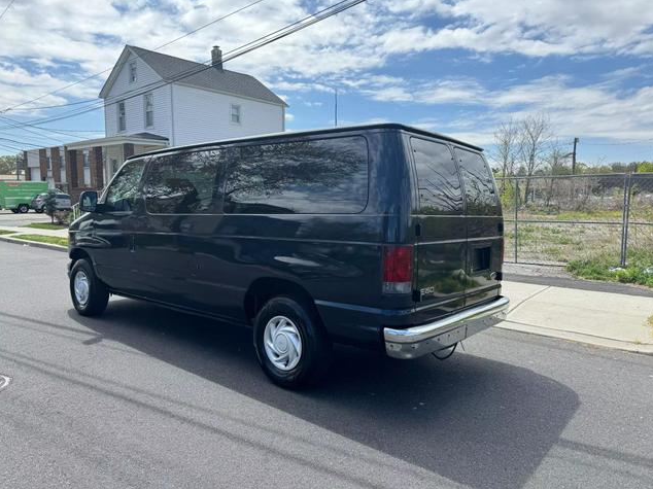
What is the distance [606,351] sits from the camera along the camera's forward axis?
5.34 meters

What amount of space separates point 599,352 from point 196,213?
454 centimetres

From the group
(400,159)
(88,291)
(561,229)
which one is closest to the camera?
(400,159)

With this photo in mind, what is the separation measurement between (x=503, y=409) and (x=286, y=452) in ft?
5.96

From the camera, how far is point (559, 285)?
8.39m

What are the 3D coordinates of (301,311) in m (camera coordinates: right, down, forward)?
(-0.21, 0.56, 4.08)

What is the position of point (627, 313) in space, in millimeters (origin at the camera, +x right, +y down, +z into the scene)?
(4009, 919, 6531)

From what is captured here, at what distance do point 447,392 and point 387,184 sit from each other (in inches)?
76.3

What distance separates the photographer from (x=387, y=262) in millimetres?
3552

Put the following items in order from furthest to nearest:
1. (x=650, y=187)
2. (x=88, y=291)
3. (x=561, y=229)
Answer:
(x=561, y=229), (x=650, y=187), (x=88, y=291)

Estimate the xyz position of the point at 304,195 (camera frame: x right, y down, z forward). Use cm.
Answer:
(-18, -41, 409)

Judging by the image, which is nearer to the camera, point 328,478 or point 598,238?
point 328,478

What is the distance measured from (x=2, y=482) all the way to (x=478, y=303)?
378 cm

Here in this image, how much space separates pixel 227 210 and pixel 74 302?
3.40 m

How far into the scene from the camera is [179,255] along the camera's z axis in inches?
202

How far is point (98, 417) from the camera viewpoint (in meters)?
3.66

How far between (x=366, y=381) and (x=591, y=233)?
12.4 meters

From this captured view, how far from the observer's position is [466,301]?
4.35 m

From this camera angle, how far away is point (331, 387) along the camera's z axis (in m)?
4.33

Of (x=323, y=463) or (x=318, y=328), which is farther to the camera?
(x=318, y=328)

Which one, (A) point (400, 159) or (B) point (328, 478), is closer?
(B) point (328, 478)

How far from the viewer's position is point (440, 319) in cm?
393

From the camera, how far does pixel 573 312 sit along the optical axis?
666cm
